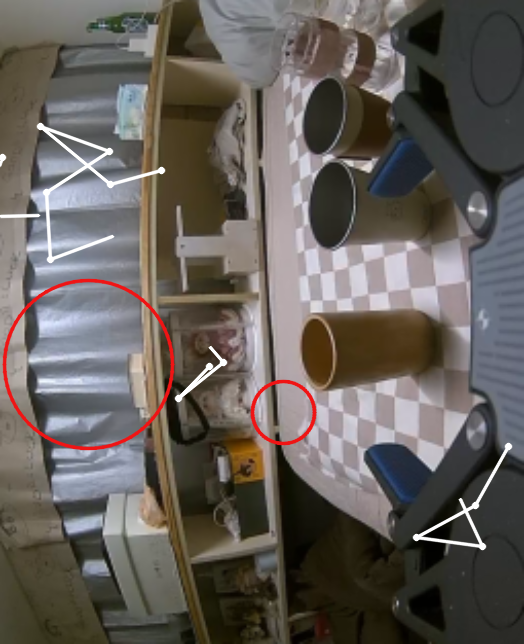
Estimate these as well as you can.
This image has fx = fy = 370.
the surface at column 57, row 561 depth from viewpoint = 98.1 cm
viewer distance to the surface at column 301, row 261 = 60.9 cm
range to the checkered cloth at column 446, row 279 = 32.2 cm
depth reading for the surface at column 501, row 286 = 5.1 cm
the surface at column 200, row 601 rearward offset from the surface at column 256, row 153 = 16.3 cm
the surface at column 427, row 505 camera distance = 7.6 cm
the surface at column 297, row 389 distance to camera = 75.3 cm
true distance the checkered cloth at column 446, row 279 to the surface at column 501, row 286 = 30.6 cm
